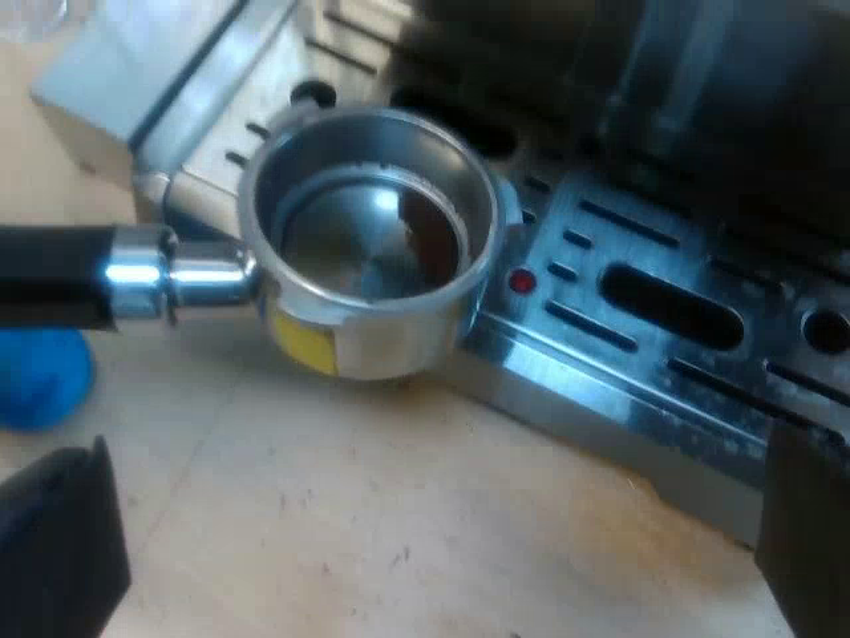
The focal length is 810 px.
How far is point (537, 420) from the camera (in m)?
0.320
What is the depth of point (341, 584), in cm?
31.8
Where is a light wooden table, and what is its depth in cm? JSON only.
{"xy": [399, 533], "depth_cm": 32.6}
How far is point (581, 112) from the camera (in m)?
0.336
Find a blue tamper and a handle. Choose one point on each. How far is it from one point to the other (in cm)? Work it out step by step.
Blue tamper: at (39, 379), depth: about 32.1 cm
Handle: at (53, 273), depth: about 18.6 cm
Difference in the image plane: about 7.6 cm
Depth difference = 32.1 - 18.6 = 13.5 cm
Total distance = sqrt(difference in the image plane^2 + depth difference^2) = sqrt(7.6^2 + 13.5^2) = 15.5 cm
